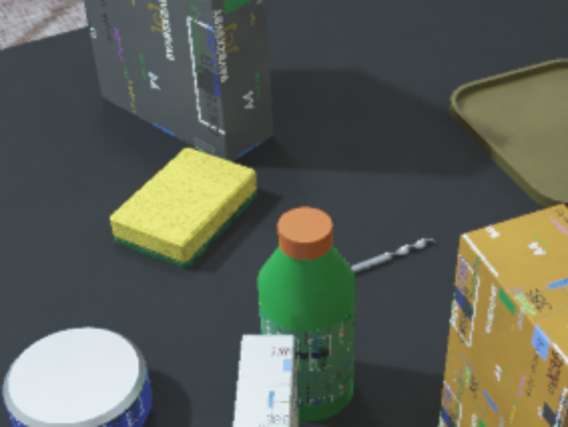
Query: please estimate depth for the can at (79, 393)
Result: 60.6 cm
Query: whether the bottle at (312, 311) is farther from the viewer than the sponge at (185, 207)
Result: No
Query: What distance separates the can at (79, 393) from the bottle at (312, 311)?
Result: 15.4 cm
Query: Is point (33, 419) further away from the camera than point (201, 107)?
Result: No
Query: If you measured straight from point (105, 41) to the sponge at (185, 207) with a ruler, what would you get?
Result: 19.2 cm
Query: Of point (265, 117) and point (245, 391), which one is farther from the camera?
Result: Point (265, 117)
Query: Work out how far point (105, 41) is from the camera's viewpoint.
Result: 86.4 cm
